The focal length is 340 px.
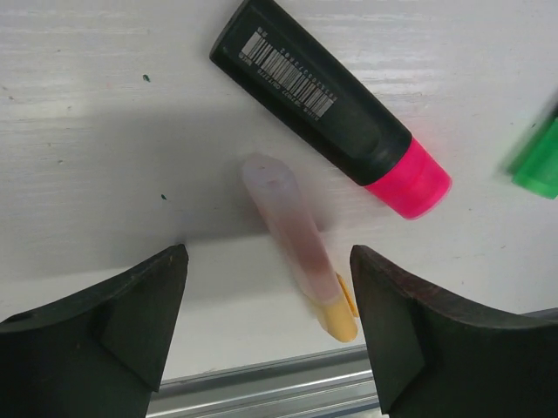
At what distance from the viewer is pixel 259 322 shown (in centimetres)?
19.2

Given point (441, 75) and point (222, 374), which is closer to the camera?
point (441, 75)

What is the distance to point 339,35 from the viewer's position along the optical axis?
0.109 meters

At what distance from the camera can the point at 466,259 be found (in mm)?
198

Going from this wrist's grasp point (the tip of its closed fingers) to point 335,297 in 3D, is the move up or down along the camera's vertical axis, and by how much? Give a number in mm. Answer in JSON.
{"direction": "down", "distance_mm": 25}

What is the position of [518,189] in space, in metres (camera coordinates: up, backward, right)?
(0.012, -0.171, 0.120)

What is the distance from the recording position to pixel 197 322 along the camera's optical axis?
18.1 centimetres

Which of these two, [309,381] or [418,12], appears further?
[309,381]

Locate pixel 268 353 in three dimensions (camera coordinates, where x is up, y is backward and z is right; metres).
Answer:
(-0.087, -0.213, -0.008)

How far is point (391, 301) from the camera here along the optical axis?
9.5 cm

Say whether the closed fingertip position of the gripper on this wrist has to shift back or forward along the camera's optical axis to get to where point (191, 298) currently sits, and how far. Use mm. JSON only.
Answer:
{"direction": "forward", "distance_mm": 19}

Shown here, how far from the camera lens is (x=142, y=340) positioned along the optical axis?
0.104m

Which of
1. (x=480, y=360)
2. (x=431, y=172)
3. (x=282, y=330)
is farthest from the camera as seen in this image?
(x=282, y=330)

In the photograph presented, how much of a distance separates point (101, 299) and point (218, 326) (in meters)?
0.108

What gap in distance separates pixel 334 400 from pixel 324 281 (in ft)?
0.571

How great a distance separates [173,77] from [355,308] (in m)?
0.146

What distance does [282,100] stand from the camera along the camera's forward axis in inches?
4.18

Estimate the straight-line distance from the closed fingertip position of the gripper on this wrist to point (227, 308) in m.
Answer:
0.050

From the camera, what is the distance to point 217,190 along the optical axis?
13.5cm

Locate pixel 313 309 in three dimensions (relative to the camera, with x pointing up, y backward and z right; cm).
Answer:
(-5.5, -19.5, 1.8)

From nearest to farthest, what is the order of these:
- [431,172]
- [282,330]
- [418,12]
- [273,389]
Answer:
1. [418,12]
2. [431,172]
3. [282,330]
4. [273,389]

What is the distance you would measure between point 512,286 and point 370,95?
192mm

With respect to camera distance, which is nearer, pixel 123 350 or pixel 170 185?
pixel 123 350

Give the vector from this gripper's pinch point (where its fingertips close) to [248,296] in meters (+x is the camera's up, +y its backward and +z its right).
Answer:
(-0.027, -0.027, -0.011)

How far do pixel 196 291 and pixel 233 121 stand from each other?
8.8cm

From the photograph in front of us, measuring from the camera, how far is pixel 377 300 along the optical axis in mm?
109

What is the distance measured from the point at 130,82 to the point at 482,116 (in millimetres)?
135
